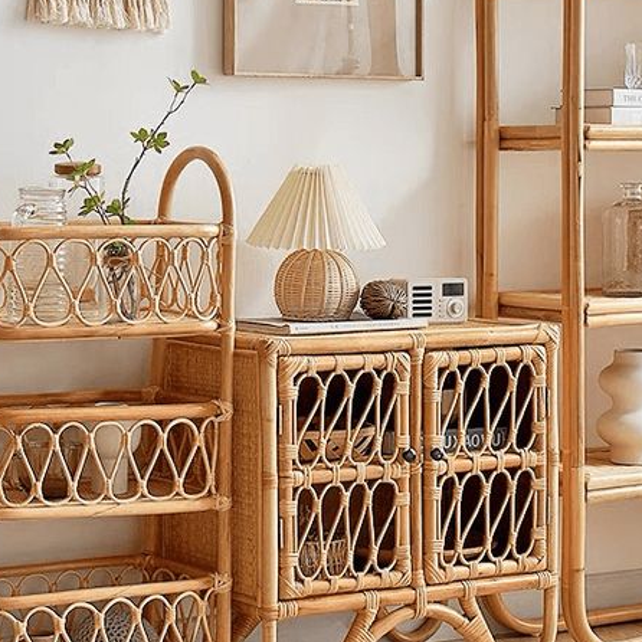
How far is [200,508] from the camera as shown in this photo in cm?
327

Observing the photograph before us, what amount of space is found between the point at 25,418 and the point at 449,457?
0.79m

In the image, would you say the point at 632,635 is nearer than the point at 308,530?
No

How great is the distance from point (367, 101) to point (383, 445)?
0.76 meters

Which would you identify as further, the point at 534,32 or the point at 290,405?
the point at 534,32

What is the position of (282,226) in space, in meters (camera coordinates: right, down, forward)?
(-0.07, -0.17, 3.43)

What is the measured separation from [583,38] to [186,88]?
80 centimetres

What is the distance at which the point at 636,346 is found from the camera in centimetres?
410

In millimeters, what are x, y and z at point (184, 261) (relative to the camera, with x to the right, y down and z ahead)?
(-238, -105, 3317)

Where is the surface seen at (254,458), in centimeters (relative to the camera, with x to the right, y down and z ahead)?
(-12, 24, 331)

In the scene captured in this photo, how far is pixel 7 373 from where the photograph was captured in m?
3.47

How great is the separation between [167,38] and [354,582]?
3.51 ft

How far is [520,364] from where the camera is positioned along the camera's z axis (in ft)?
11.5

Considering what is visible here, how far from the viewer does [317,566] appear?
3349 mm

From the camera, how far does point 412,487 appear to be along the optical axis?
3410mm

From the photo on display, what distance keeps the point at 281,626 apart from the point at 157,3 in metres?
1.21

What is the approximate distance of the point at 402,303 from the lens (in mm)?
3468

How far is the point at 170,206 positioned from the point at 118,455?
1.79ft

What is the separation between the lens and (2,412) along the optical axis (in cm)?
312

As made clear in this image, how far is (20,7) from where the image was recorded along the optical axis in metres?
3.42
